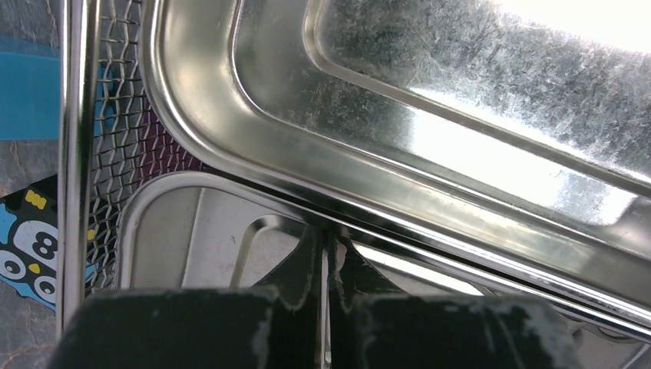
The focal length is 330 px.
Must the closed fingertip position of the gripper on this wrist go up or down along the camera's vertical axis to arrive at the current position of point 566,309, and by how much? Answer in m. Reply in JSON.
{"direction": "down", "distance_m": 0.021}

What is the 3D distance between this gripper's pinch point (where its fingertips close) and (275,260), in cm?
3.5

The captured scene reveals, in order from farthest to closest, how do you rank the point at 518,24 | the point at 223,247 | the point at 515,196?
the point at 223,247 > the point at 515,196 > the point at 518,24

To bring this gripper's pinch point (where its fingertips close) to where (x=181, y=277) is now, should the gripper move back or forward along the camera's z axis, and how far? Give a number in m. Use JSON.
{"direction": "forward", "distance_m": 0.021}

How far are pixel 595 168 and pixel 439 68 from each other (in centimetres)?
7.5

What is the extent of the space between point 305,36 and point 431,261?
0.09 metres

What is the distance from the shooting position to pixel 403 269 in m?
0.15

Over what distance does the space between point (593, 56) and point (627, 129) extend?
1.26 inches

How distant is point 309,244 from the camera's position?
0.363 feet

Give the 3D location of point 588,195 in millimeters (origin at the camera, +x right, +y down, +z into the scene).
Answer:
(106, 4, 135)

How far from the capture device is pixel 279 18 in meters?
0.12

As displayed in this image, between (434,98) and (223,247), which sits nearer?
(434,98)

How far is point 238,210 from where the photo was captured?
0.510 feet

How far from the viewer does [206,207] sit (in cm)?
15.6

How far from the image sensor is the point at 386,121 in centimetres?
13.3

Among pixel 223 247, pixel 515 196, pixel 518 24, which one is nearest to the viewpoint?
pixel 518 24

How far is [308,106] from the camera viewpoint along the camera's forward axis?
0.13 metres

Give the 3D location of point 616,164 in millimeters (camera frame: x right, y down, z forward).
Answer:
(112, -8, 129)

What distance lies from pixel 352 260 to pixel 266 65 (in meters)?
0.08

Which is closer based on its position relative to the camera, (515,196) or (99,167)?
(99,167)

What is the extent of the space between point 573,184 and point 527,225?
0.02 metres

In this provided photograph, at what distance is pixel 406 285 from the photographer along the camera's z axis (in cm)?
15.9

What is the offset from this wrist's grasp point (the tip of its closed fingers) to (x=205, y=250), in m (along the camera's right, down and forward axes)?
(-0.061, 0.014, 0.016)

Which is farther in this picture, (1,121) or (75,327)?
(1,121)

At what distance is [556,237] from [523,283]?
50mm

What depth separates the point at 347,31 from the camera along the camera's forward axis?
0.12m

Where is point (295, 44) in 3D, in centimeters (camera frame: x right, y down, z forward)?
(-1.3, -5.3, 12.5)
